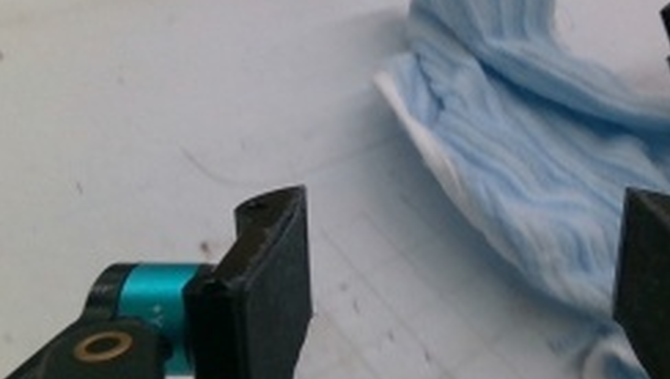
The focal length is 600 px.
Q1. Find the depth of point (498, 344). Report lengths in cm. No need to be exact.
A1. That's 20 cm.

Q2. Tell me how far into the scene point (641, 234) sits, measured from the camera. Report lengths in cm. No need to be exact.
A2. The camera is 9 cm from point (641, 234).

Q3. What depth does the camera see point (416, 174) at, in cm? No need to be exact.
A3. 26 cm, roughly.

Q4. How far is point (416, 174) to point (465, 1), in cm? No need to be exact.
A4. About 10 cm.

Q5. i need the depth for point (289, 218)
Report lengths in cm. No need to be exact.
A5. Depth: 9 cm.

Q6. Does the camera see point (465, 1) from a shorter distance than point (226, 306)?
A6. no

